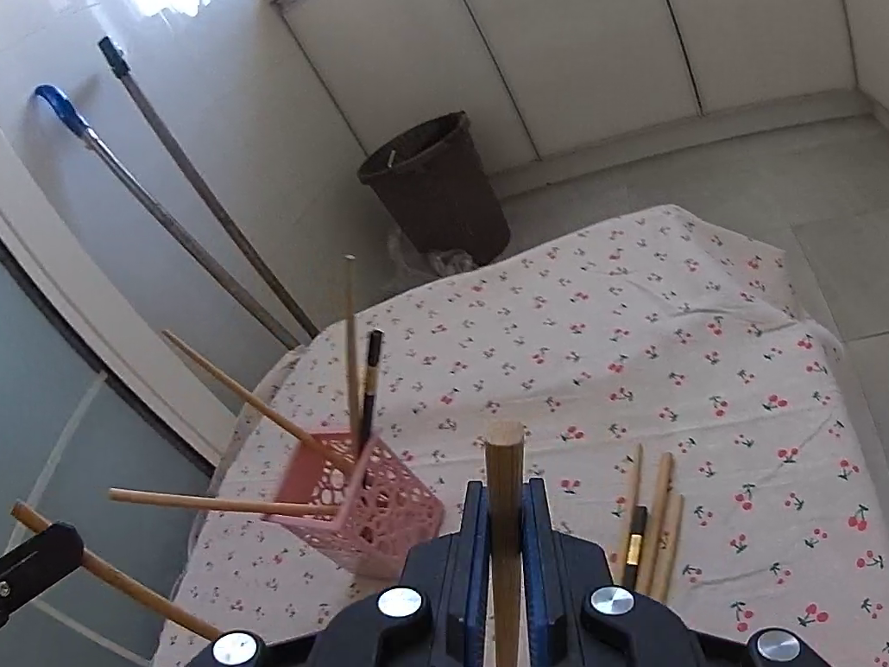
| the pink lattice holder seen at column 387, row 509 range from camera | 342 mm |
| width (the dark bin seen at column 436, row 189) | 215 mm |
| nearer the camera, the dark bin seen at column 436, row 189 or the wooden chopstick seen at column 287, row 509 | the wooden chopstick |
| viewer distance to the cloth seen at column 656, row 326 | 428 mm |
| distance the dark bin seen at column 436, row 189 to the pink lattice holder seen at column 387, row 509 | 804 mm |
